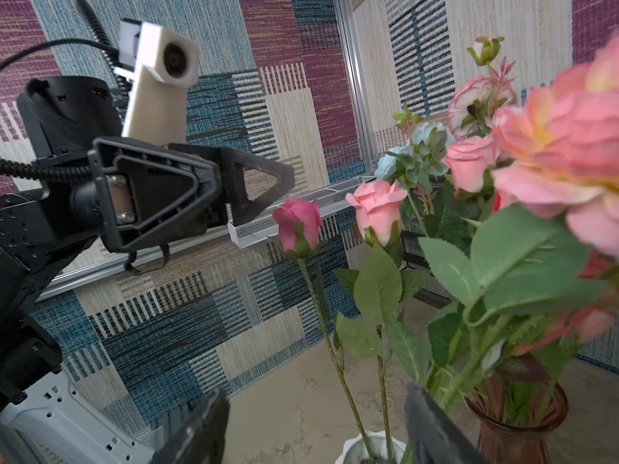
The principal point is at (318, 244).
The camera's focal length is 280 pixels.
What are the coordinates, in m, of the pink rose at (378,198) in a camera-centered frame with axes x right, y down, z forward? (0.053, -0.039, 0.244)
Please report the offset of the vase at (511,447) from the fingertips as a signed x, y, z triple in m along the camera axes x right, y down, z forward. (0.210, 0.152, 0.206)
